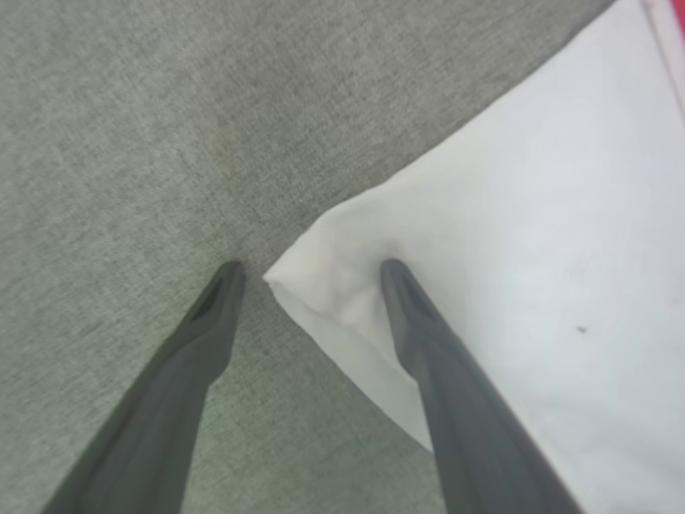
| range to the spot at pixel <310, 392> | 11.3 cm |
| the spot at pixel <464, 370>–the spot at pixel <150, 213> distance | 9.7 cm |
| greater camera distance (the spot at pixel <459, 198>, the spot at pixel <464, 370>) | the spot at pixel <459, 198> |
